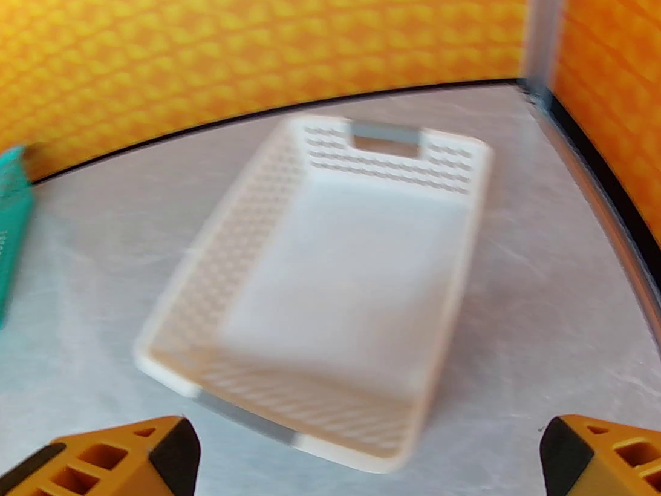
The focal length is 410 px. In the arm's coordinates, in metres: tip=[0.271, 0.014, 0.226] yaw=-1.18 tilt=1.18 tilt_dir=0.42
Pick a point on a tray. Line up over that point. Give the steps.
Tray: pixel (306, 316)
Going straight down, the gripper lands at: (391, 490)
Offset right in the picture ~ -0.070 m
Offset up in the picture ~ 0.154 m
Picture right, in the arm's axes = (cos(yaw), sin(yaw)) = (cos(-1.18), sin(-1.18)) = (0.381, -0.925)
Picture up, in the arm's axes = (-sin(yaw), cos(yaw)) = (0.925, 0.381)
Move = offset right * picture right + offset up * picture up = -0.070 * (0.381, -0.925) + 0.154 * (0.925, 0.381) = (0.116, 0.123) m
Goal = tip + move = (0.271, 0.014) + (0.116, 0.123) = (0.387, 0.137) m
Length of the move = sqrt(0.116**2 + 0.123**2) = 0.169 m
Already lined up (within 0.02 m)? 0.169 >= 0.02, so no
